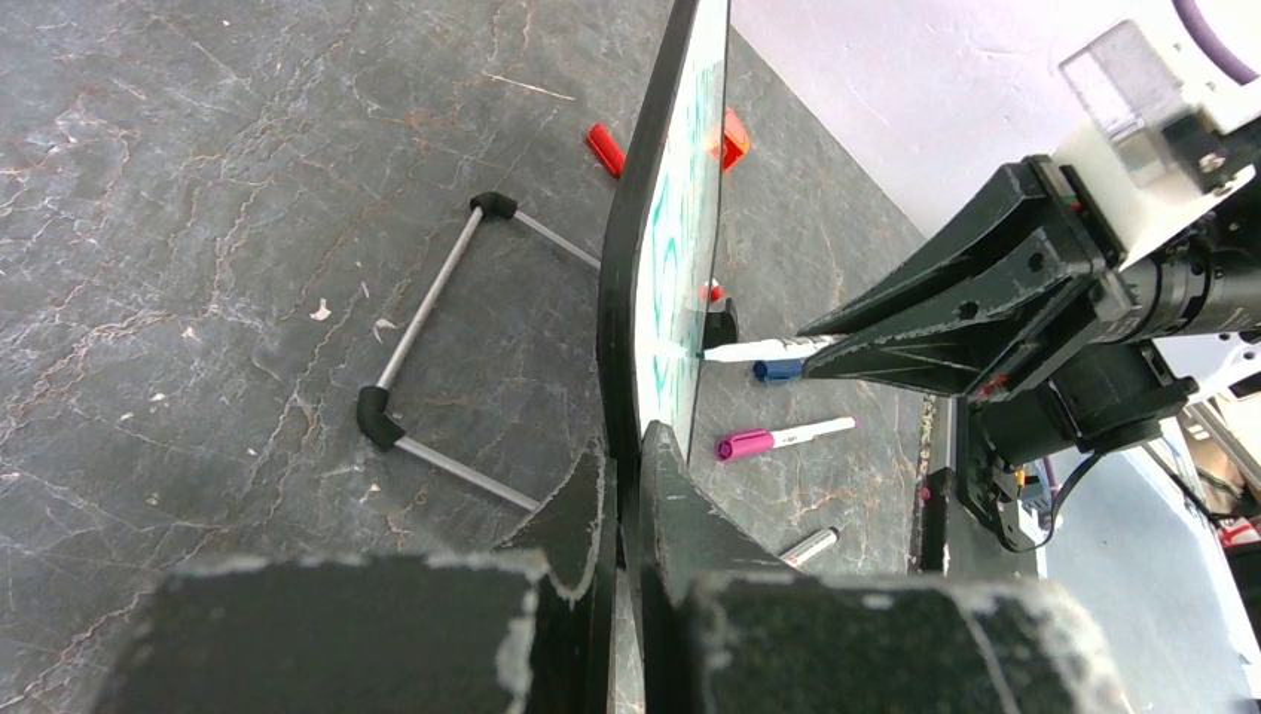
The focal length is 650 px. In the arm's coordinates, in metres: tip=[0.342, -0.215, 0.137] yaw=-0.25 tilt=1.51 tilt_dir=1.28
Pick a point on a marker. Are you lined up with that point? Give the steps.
Marker: at (750, 442)
Spot straight below the gripper: (632, 439)
Gap right in the picture ~ 0.160 m
Gap up in the picture ~ 0.103 m
Picture right, in the arm's axes = (cos(yaw), sin(yaw)) = (cos(-0.25), sin(-0.25)) = (0.969, -0.247)
Picture up, in the arm's axes = (-sin(yaw), cos(yaw)) = (0.247, 0.969)
Move = gap right * picture right + gap up * picture up = 0.160 * (0.969, -0.247) + 0.103 * (0.247, 0.969) = (0.180, 0.060) m
Goal = tip + move = (0.342, -0.215) + (0.180, 0.060) = (0.522, -0.155) m
Length of the move = sqrt(0.180**2 + 0.060**2) = 0.190 m
Lined up (within 0.02 m)? 0.190 >= 0.02, so no
